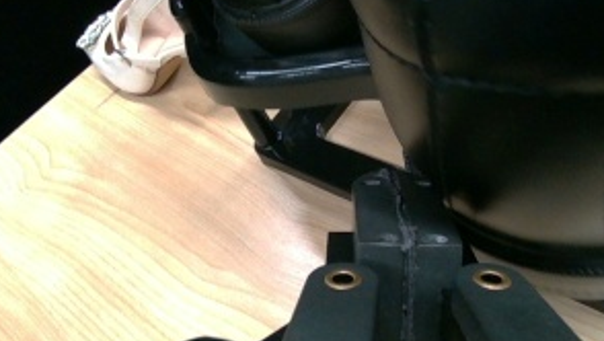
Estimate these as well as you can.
<question>Nearer to camera: point (x=342, y=9), or point (x=335, y=329)?</question>
<answer>point (x=335, y=329)</answer>
<question>What's nearer the camera in this picture, point (x=598, y=329) or point (x=487, y=173)?</question>
<answer>point (x=487, y=173)</answer>
<question>Depth of point (x=173, y=210) from the viewer?</question>
<answer>12.9 inches</answer>
<question>I'm trying to tell which is farther from the camera, point (x=290, y=62) or point (x=479, y=105).</question>
<answer>point (x=290, y=62)</answer>
<question>Calculate the distance from point (x=342, y=9) to point (x=173, y=210).</question>
<answer>8.2 inches</answer>
<question>Can you measure point (x=290, y=62) to point (x=487, y=173)?</question>
<answer>4.7 inches</answer>
<question>How far is it from point (x=598, y=329) over to point (x=479, y=105)?</question>
<answer>6.7 inches</answer>
